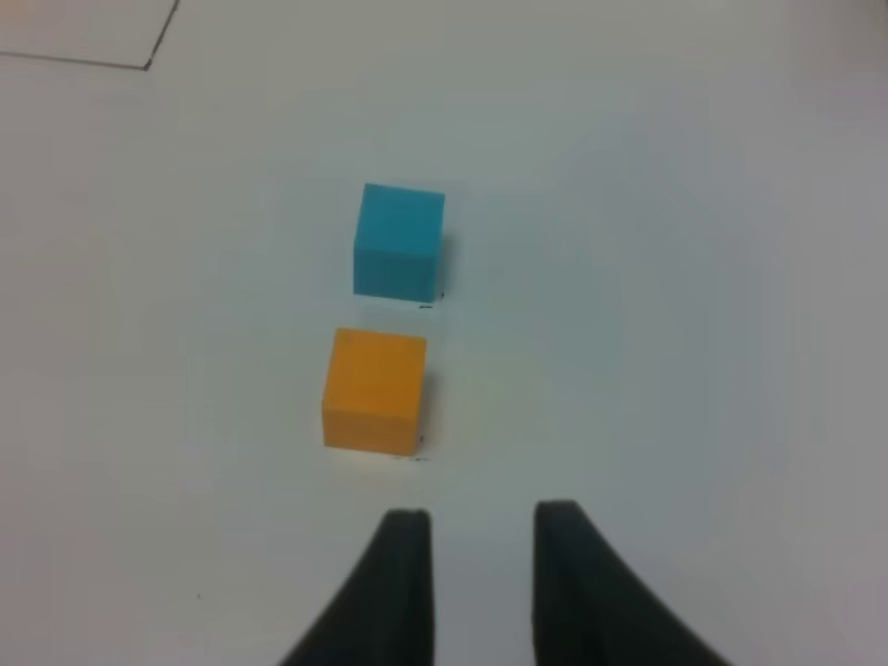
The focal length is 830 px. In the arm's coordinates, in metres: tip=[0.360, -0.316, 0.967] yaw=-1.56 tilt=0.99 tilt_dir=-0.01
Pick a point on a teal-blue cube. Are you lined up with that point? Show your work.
Teal-blue cube: pixel (398, 222)
Where the gripper would land if lowered vertically: below the image
Gap right in the image ≈ -0.018 m
Gap up in the image ≈ 0.230 m
Image right, in the arm's axes = (cos(yaw), sin(yaw)) = (cos(-1.56), sin(-1.56)) = (0.011, -1.000)
Image up, in the arm's axes = (-sin(yaw), cos(yaw)) = (1.000, 0.011)
Move = gap right × image right + gap up × image up = -0.018 × (0.011, -1.000) + 0.230 × (1.000, 0.011) = (0.230, 0.021) m
Target = tip + move = (0.360, -0.316) + (0.230, 0.021) = (0.590, -0.295) m
Distance to move = √(0.230² + 0.021²) = 0.231 m
Lined up (within 0.02 m)? 0.231 ≥ 0.02, so no
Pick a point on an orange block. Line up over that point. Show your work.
Orange block: pixel (378, 368)
Where the gripper would land if lowered vertically: below the image
Gap right in the image ≈ -0.024 m
Gap up in the image ≈ 0.148 m
Image right, in the arm's axes = (cos(yaw), sin(yaw)) = (cos(-1.56), sin(-1.56)) = (0.011, -1.000)
Image up, in the arm's axes = (-sin(yaw), cos(yaw)) = (1.000, 0.011)
Move = gap right × image right + gap up × image up = -0.024 × (0.011, -1.000) + 0.148 × (1.000, 0.011) = (0.148, 0.026) m
Target = tip + move = (0.360, -0.316) + (0.148, 0.026) = (0.508, -0.290) m
Distance to move = √(0.148² + 0.026²) = 0.150 m
Lined up already (within 0.02 m)? 0.150 ≥ 0.02, so no
